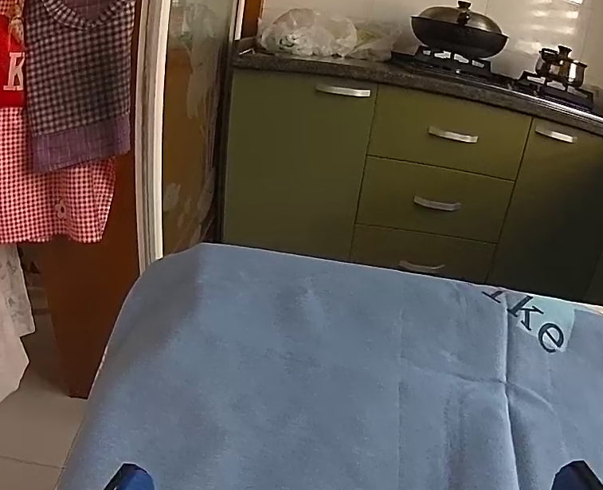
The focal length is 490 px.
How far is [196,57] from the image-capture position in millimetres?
1008

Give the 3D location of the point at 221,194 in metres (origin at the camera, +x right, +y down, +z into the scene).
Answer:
(-0.239, -0.155, 1.464)

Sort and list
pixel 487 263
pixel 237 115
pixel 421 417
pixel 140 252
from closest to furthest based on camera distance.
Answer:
1. pixel 421 417
2. pixel 140 252
3. pixel 237 115
4. pixel 487 263

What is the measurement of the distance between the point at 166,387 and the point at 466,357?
166 millimetres

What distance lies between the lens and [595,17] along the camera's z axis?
1611mm

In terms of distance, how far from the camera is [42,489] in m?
0.853

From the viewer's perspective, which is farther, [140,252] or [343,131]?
[343,131]

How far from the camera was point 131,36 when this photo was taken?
2.415 ft

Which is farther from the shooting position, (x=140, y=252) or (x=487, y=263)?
(x=487, y=263)

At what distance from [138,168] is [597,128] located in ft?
4.290

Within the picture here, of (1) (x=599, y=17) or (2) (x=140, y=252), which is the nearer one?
(2) (x=140, y=252)

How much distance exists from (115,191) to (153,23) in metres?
0.322

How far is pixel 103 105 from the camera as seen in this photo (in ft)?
2.516

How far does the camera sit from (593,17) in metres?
1.614

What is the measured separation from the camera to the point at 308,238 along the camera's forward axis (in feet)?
4.906

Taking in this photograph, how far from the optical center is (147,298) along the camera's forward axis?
290 mm

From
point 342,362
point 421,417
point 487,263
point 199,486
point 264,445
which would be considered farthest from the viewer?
point 487,263

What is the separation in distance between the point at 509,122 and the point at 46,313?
1.374 meters

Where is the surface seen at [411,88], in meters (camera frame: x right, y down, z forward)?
(0.294, -0.448, 1.305)

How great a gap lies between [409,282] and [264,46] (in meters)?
1.349

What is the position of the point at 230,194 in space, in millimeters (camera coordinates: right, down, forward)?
(-211, -153, 1452)

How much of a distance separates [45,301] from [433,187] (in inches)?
43.79

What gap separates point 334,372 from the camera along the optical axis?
245 mm
